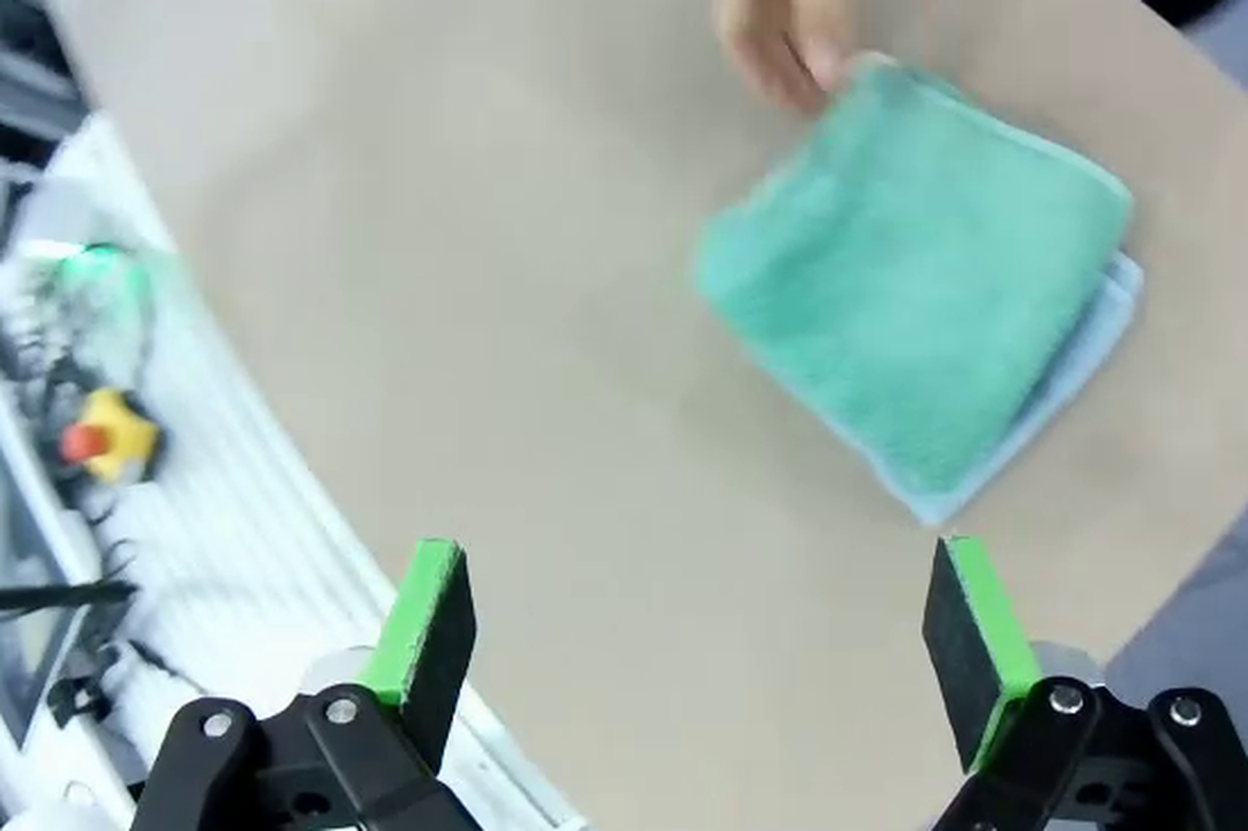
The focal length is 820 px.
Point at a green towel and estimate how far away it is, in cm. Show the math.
Location: (909, 270)
Endpoints: (799, 152), (1046, 365)
Span in pixels = √((1046 − 799)² + (365 − 152)²) = 326 px
True span ≈ 16.1 cm
Depth = focal length × true span / span in pixels = 820 × 16.1 / 326 = 40.5 cm
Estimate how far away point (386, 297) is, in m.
0.527
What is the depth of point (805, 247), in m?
0.395
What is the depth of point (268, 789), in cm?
9.2
